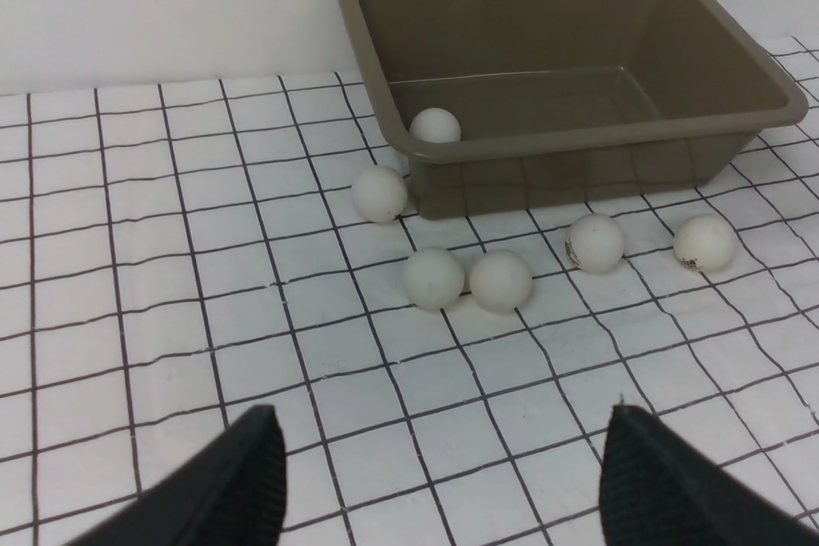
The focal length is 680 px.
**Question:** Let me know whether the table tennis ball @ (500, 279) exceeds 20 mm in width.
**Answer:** Yes

